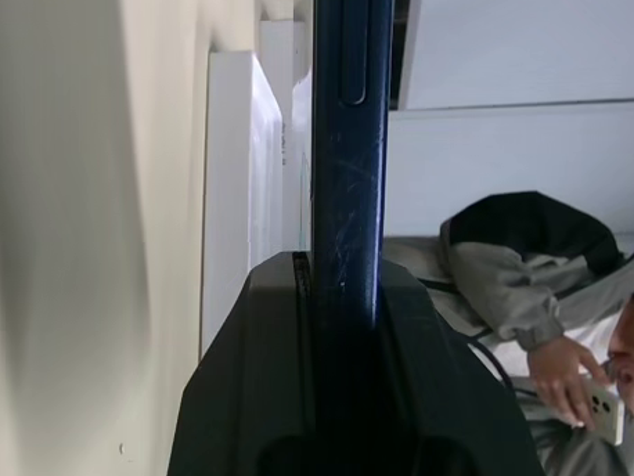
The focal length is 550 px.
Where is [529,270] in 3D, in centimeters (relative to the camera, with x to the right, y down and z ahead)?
(35.2, 5.4, 93.9)

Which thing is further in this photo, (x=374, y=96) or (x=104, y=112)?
(x=104, y=112)

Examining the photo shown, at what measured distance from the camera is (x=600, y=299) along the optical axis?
3.206 feet

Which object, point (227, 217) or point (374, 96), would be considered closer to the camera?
point (374, 96)

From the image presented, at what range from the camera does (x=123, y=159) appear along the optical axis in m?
0.15

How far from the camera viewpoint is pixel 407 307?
0.08m

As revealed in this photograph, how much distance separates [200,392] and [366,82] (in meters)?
0.04

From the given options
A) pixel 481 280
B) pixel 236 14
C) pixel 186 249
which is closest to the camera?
pixel 186 249

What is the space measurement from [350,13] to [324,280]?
3.3 cm

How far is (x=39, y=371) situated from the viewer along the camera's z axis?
11.1cm

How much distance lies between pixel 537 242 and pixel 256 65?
785mm

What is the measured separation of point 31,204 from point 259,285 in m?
0.06

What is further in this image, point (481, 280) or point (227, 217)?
point (481, 280)

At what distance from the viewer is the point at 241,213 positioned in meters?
0.25

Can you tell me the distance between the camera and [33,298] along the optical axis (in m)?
0.11

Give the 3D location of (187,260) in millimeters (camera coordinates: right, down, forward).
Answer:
(-52, 9, 218)

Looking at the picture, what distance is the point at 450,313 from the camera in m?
0.94

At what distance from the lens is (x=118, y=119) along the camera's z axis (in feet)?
0.49

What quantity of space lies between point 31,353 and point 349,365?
0.241 feet

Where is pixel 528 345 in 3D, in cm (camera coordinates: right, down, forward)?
(34.8, 17.8, 93.8)

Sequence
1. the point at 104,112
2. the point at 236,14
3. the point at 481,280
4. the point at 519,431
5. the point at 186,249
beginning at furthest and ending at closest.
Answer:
the point at 481,280
the point at 236,14
the point at 186,249
the point at 104,112
the point at 519,431

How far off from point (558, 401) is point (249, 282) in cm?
96.3

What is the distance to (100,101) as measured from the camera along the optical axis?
0.456 feet
